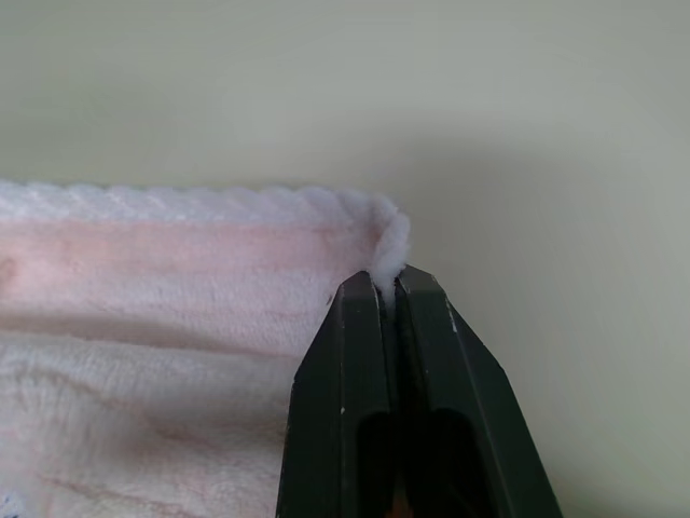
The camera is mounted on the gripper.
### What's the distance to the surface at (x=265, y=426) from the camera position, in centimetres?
8.4

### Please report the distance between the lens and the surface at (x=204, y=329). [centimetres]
9.6

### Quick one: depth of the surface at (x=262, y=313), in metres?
0.098

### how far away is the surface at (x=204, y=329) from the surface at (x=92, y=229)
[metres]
0.039

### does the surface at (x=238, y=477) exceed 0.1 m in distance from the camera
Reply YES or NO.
NO

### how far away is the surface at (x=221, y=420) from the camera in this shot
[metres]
0.085

